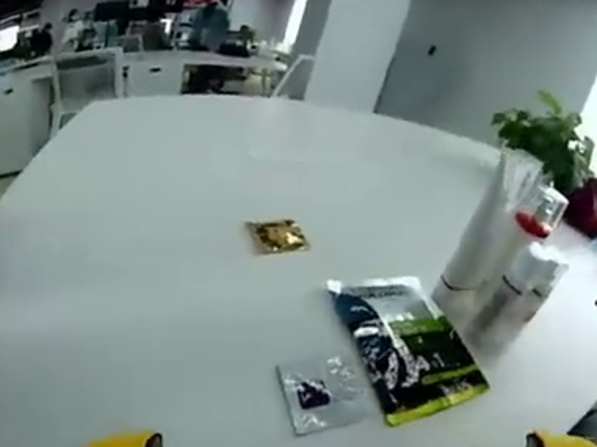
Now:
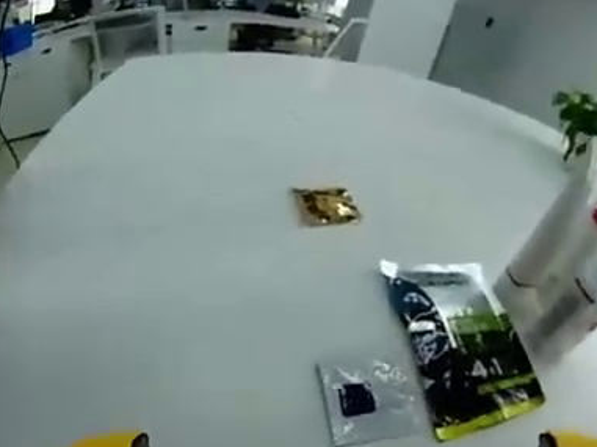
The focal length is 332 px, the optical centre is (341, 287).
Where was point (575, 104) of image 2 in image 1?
[512, 122]
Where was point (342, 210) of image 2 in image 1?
[291, 239]
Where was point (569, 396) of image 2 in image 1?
[512, 381]
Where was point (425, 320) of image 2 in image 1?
[369, 327]
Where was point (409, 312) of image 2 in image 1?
[355, 321]
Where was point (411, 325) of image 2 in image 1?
[357, 331]
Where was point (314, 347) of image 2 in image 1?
[272, 356]
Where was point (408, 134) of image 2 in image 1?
[350, 167]
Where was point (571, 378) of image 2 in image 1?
[512, 366]
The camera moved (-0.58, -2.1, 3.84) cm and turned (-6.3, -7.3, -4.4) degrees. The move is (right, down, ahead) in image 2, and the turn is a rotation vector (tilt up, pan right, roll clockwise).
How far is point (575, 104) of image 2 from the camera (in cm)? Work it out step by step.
Same point in image 1: (512, 122)
Lens distortion: too large to triangulate
Depth by eye: about 70.9 cm
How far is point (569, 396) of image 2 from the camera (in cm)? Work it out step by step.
Same point in image 1: (512, 381)
Lens distortion: too large to triangulate
Depth by eye: about 24.7 cm
